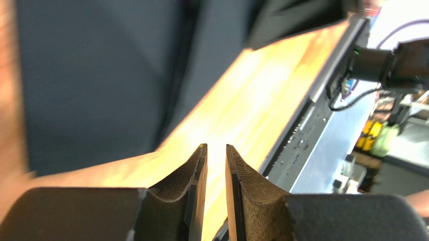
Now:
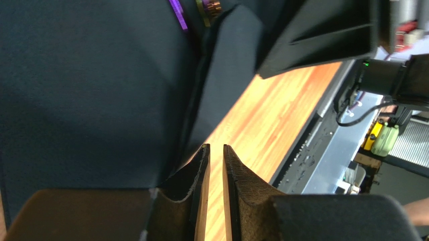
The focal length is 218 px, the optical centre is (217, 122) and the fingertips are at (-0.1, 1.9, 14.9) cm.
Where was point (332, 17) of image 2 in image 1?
out of view
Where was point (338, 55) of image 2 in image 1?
[322, 23]
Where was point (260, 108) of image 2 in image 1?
[250, 85]
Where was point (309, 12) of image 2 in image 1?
out of view
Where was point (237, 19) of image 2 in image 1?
out of view
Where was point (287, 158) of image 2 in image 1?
[282, 140]
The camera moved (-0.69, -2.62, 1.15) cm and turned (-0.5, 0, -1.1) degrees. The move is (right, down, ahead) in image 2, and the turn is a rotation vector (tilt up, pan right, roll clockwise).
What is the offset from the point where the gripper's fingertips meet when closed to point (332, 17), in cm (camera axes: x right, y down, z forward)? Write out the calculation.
In image 1: out of view, so can't triangulate
Depth by eye: about 14.0 cm
Right of the camera = (x - centre x) * depth / focal length = (332 - 217) * 14.0 / 218 = 7.4 cm
Down from the camera = (y - centre y) * depth / focal length = (17 - 122) * 14.0 / 218 = -6.7 cm
From the fingertips = (right, down, depth) - fingertips = (7.4, -6.7, 14.0) - (-0.1, 1.9, 14.9) = (7.5, -8.6, -0.9) cm
Between the fingers? no
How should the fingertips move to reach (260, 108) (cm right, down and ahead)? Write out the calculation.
In image 1: (250, 85)
Lens distortion: small
Corrected for the turn = (250, 85) rotated by (0.5, 0, 1.1) degrees = (251, 84)
Shift in y = 84 - 108 = -24 px
Pixels from centre = 84 - 122 = -38 px
Depth = (focal length * move down - pixels from centre * move ahead) / shift = (218 * (-2.62) - (-38) * 1.15) / (-24) = (-571.16 - (-43.7)) / (-24) = -527.46 / (-24) = 22.0 cm
Right of the camera = (x - centre x) * depth / focal length = (260 - 217) * 22.0 / 218 = 4.3 cm
Down from the camera = (y - centre y) * depth / focal length = (108 - 122) * 22.0 / 218 = -1.4 cm
From the fingertips = (right, down, depth) - fingertips = (4.3, -1.4, 22.0) - (-0.1, 1.9, 14.9) = (4.4, -3.3, 7.1) cm
Between the fingers? no
